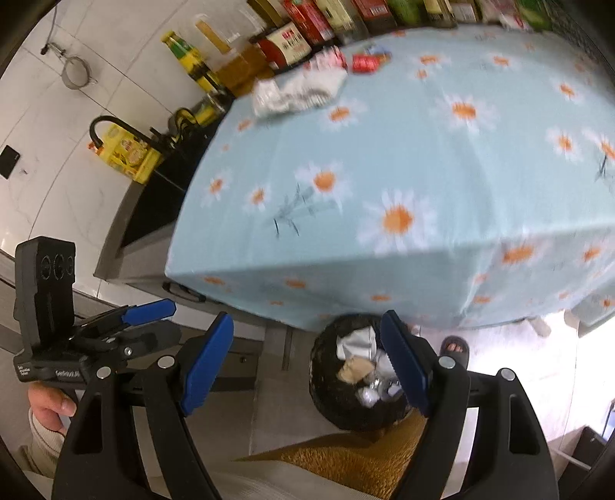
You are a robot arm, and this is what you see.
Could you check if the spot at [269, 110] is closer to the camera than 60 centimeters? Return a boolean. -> True
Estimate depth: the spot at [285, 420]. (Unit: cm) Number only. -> 95.8
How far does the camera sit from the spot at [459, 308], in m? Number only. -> 0.266
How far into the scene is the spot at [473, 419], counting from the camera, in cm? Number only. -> 57.6
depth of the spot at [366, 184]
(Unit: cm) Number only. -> 17.1
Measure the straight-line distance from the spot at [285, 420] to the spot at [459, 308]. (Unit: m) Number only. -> 1.061
